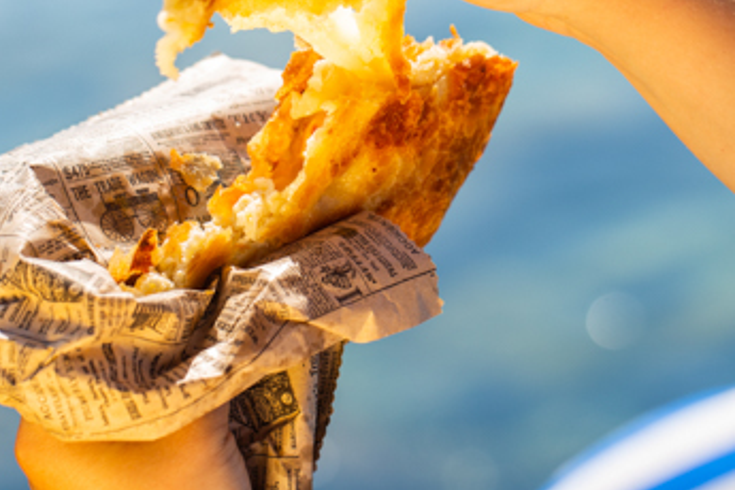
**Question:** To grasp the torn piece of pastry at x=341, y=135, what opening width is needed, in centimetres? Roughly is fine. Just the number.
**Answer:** 12

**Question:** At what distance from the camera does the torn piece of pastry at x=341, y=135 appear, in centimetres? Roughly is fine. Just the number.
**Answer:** 57

